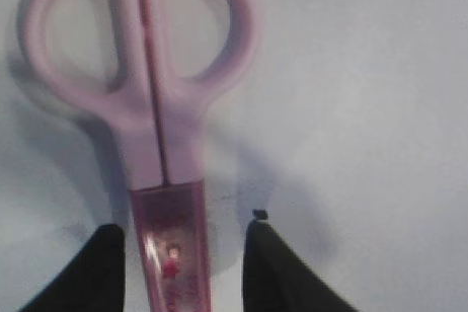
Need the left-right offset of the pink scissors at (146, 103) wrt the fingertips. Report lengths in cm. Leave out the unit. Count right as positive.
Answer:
-0.9
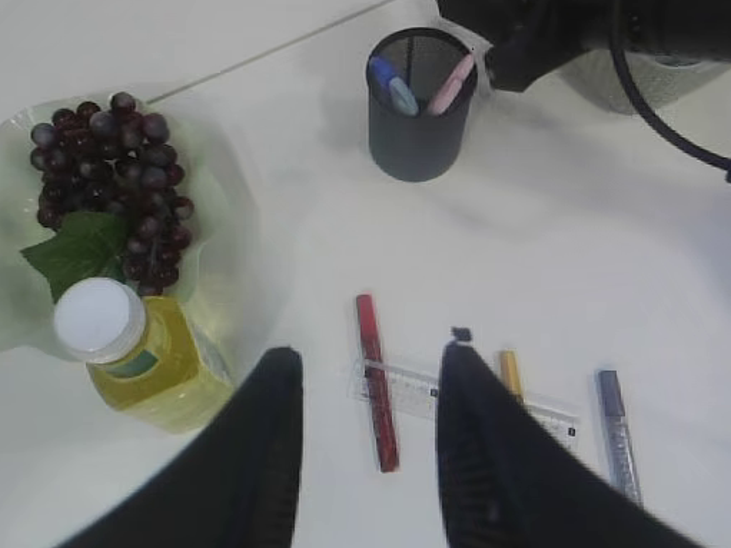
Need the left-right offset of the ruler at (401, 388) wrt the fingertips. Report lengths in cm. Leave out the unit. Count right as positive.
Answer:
+2.7
